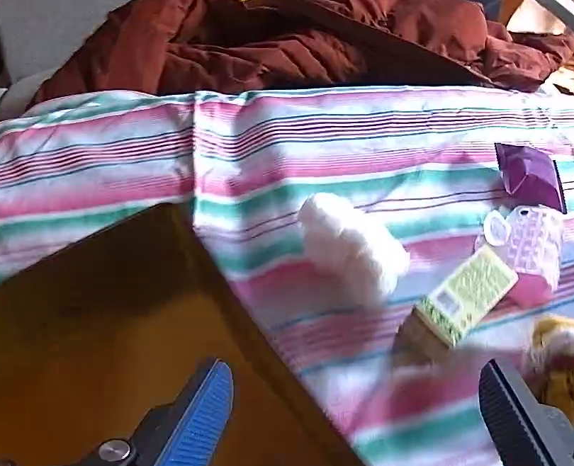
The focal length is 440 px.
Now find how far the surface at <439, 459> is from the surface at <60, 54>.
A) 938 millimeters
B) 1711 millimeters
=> A
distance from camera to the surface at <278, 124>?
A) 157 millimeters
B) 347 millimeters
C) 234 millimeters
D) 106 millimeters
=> B
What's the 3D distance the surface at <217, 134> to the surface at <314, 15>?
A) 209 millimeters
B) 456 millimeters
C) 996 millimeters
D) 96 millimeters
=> A
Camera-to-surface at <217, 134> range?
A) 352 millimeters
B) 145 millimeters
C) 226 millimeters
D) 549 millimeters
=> A
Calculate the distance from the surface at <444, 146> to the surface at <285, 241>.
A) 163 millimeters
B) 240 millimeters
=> A
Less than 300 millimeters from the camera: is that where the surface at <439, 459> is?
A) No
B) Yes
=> B
